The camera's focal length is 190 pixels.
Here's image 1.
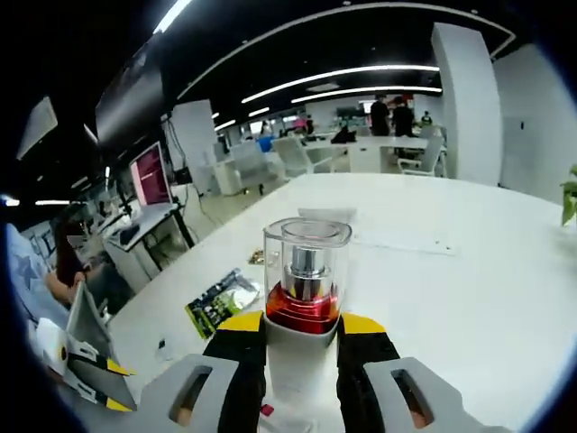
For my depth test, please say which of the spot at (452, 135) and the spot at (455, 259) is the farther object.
The spot at (452, 135).
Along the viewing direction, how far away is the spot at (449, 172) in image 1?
~2.01 metres.
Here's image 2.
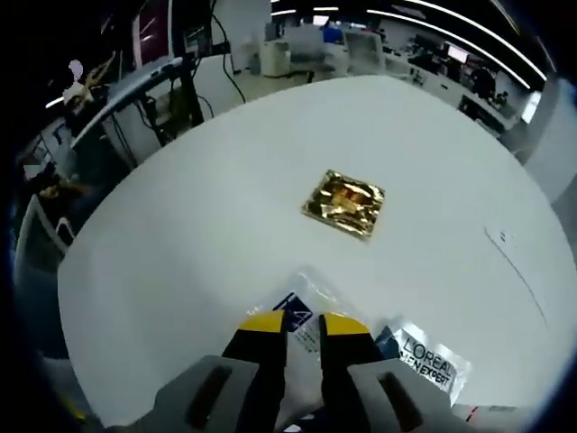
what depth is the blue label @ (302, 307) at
~0.13 metres.
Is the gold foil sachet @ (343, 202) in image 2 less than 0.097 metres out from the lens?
No.
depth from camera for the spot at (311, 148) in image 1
~2.38 metres.
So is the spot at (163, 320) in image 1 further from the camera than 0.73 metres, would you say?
No.
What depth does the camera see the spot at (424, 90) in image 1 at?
~3.04 metres.
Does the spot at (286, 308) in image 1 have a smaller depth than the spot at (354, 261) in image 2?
Yes.
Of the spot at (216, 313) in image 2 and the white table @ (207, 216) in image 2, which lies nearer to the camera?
The spot at (216, 313) in image 2.
